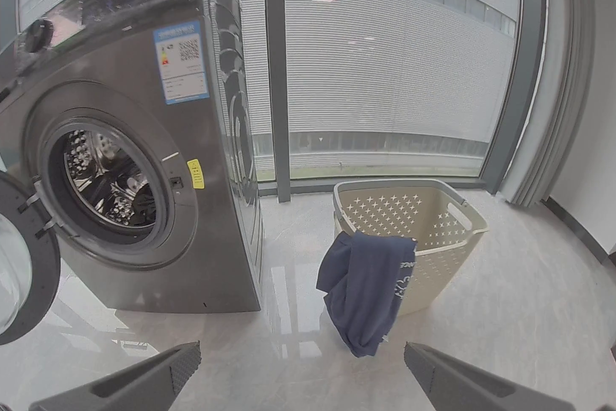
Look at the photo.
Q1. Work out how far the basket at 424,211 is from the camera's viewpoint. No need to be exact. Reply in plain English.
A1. Close to 660 mm.

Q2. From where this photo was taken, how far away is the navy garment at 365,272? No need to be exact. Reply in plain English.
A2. 409 mm, roughly.

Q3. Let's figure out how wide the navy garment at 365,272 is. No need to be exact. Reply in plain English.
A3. About 204 mm.

